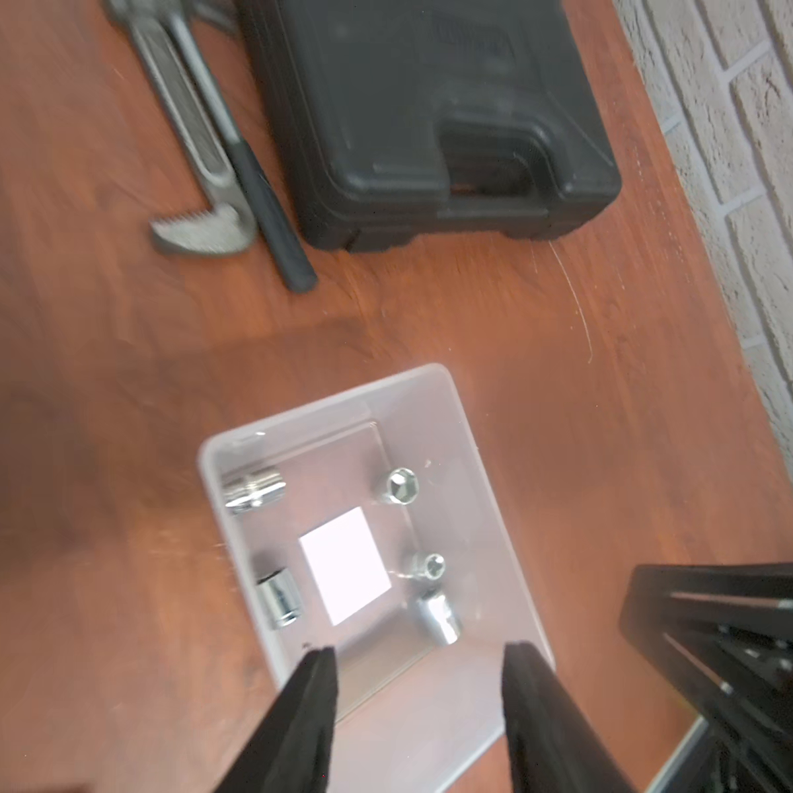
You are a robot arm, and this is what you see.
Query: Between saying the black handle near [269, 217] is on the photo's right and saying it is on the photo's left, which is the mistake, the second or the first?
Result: the first
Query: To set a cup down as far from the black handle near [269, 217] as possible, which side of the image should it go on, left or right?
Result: right
